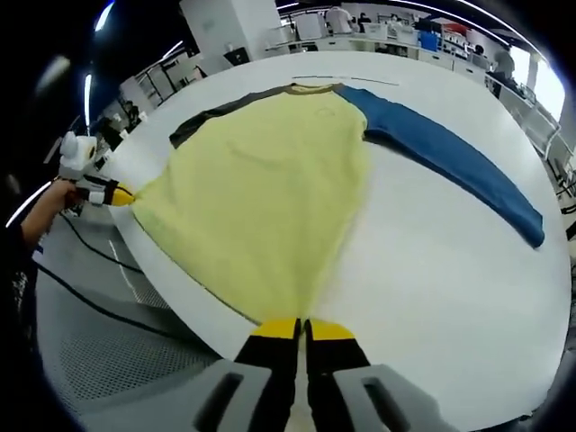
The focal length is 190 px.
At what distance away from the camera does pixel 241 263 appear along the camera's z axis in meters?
0.16

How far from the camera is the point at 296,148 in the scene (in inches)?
8.88

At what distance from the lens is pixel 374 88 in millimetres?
303

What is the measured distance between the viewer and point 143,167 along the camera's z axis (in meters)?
0.36

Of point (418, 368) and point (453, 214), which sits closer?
point (418, 368)

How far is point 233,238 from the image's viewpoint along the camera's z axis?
178 mm

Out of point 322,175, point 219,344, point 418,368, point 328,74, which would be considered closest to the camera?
point 418,368

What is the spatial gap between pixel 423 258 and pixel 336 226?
81 mm

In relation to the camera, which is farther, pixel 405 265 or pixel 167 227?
pixel 167 227

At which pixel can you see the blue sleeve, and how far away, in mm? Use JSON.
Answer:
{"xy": [450, 152], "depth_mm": 177}

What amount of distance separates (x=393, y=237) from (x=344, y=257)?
0.155 feet

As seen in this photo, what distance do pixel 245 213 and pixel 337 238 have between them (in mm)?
97

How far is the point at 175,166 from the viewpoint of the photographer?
0.937 ft

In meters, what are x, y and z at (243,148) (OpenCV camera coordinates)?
(-0.082, -0.122, 0.255)

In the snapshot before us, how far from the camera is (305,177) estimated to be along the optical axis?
196 mm

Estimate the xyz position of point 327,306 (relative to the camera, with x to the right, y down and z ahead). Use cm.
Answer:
(2.1, 5.7, 13.1)

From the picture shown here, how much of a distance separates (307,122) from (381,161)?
0.13 m

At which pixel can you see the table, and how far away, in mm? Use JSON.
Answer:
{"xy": [433, 261], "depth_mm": 128}

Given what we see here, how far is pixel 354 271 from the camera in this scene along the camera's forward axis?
14.0 centimetres
